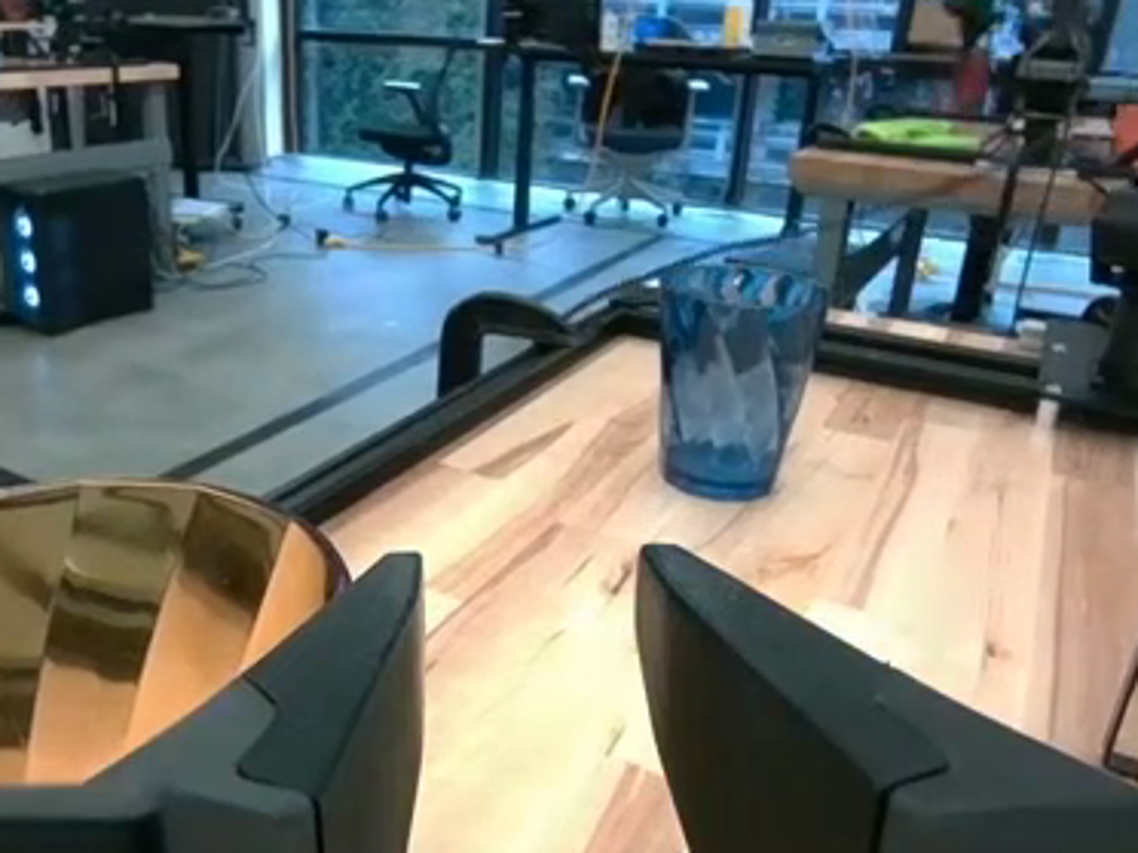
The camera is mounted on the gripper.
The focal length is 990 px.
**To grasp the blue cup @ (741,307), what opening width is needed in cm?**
7.4

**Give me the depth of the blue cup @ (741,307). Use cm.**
49.3

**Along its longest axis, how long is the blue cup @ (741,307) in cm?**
12.7

